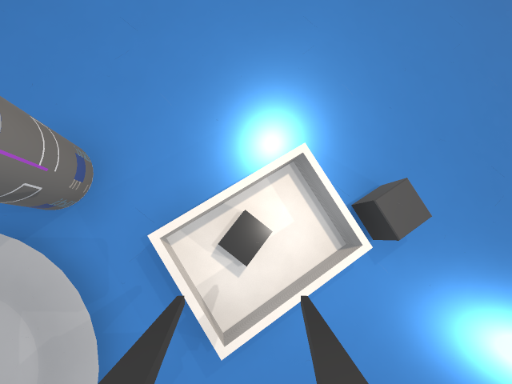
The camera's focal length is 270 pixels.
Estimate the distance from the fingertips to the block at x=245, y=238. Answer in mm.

It's 111mm.

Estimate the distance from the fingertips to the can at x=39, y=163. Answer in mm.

It's 161mm.

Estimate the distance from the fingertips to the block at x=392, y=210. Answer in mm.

It's 181mm.

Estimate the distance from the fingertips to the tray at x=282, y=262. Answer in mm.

It's 136mm.

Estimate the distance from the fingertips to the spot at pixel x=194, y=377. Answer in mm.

It's 162mm.

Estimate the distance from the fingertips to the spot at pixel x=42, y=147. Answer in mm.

It's 166mm.

